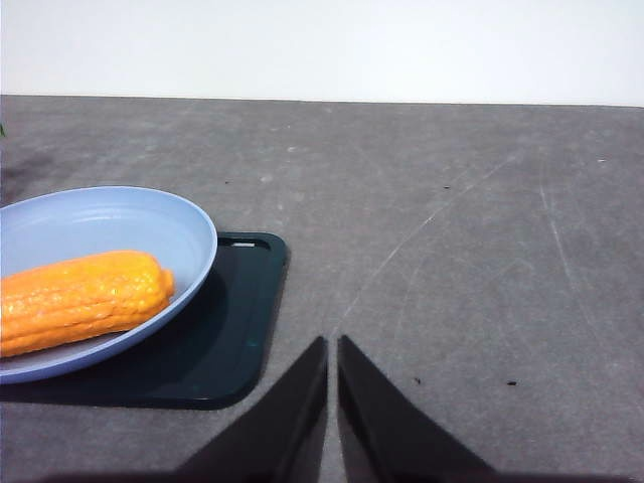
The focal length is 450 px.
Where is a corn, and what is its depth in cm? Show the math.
Location: (79, 301)
Edges: (73, 259), (92, 337)
Apparent size = √((92 − 73)² + (337 − 259)²) = 80 px
True size ≈ 4.7 cm
Distance from the camera = focal length × true size / apparent size = 450 × 4.7 / 80 = 26.4 cm
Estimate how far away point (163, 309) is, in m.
0.274
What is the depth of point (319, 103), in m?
0.698
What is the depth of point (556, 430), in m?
0.232
